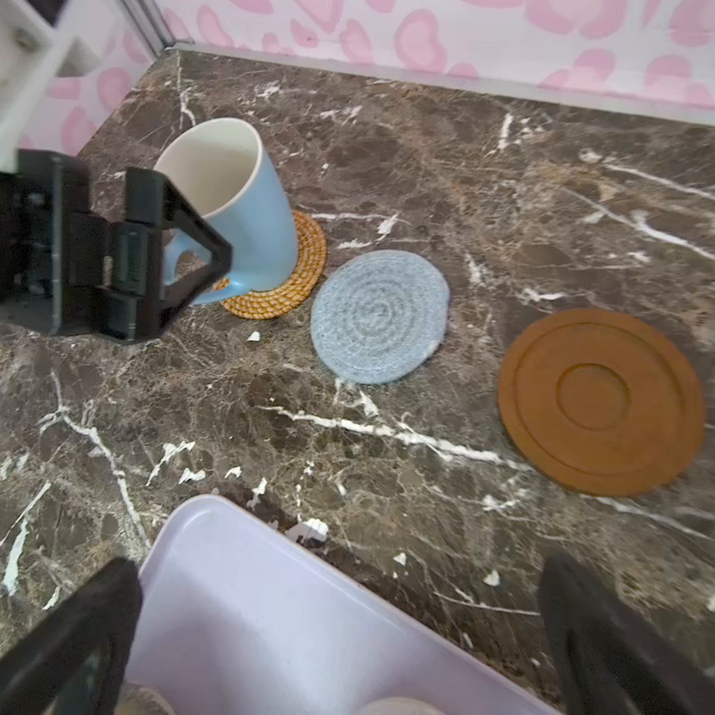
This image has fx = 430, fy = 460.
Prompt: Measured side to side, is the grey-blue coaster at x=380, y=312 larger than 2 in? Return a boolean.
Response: true

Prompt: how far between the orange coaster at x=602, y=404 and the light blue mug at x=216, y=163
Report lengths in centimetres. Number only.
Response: 30.2

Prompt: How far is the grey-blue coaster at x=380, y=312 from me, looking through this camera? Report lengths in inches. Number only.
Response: 12.7

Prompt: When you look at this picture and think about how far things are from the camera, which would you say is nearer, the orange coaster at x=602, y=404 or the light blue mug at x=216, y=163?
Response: orange coaster

